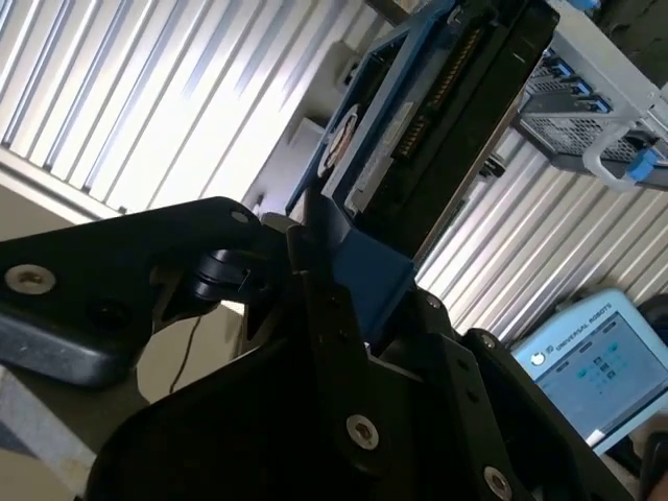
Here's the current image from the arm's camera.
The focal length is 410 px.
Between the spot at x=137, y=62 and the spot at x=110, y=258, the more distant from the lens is the spot at x=137, y=62.
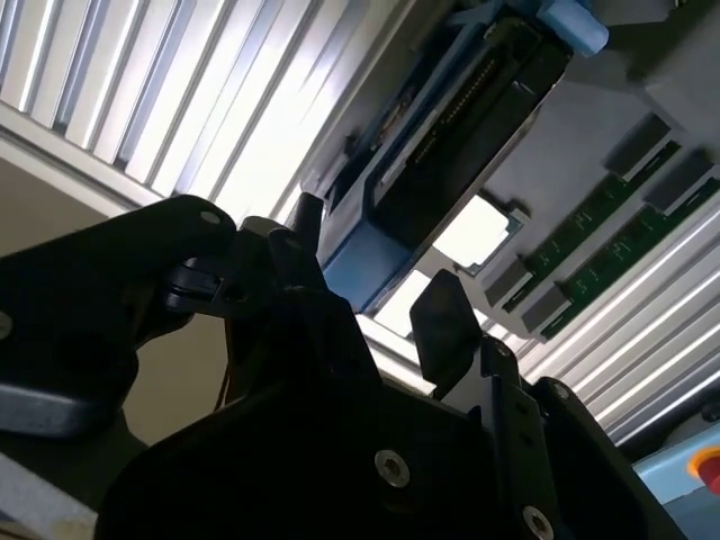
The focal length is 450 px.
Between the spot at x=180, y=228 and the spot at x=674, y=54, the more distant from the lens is the spot at x=674, y=54.
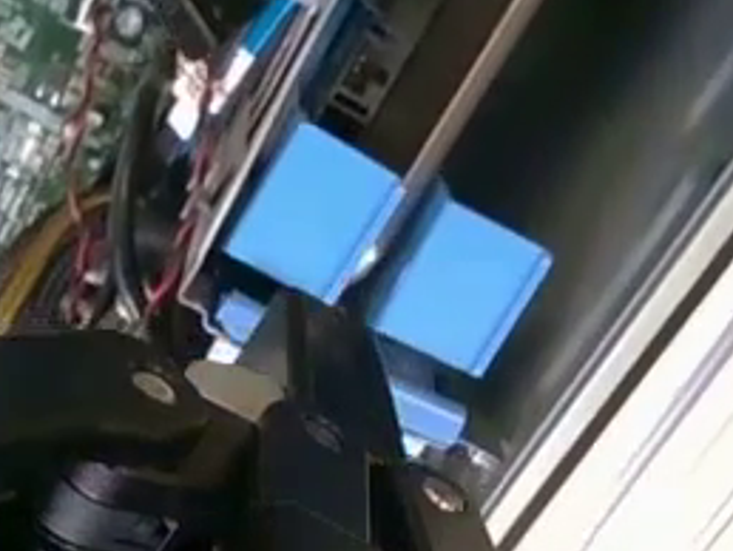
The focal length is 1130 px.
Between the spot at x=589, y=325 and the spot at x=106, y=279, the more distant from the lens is the spot at x=106, y=279.
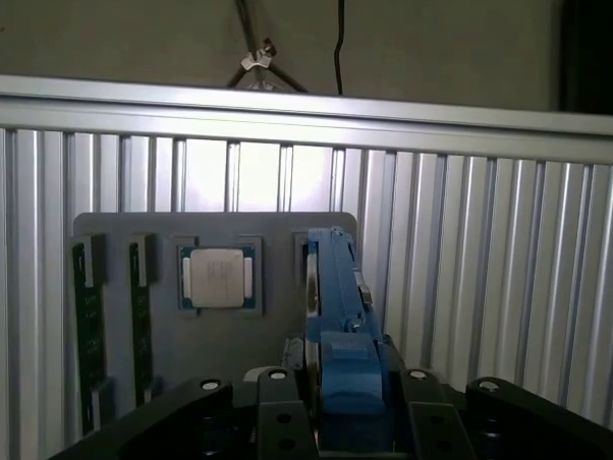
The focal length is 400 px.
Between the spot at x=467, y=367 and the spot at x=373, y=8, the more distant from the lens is the spot at x=373, y=8.
